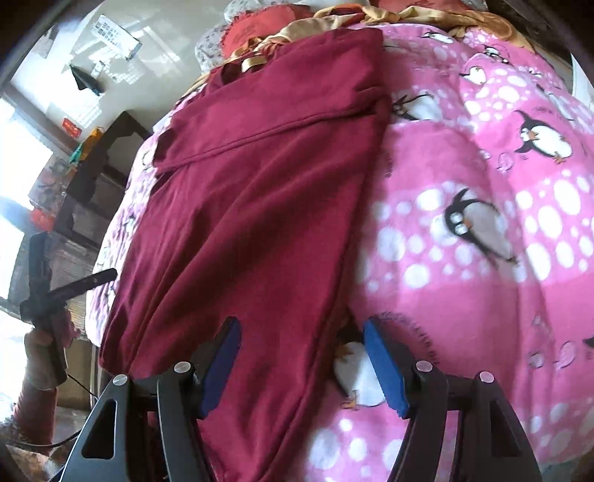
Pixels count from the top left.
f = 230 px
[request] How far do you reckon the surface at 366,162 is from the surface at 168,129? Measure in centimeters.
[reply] 36.5
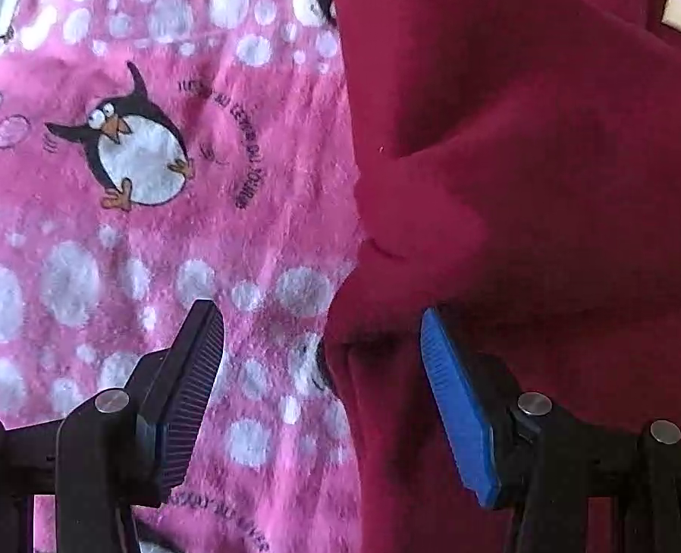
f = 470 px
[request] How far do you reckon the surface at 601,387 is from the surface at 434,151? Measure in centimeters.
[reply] 11.4
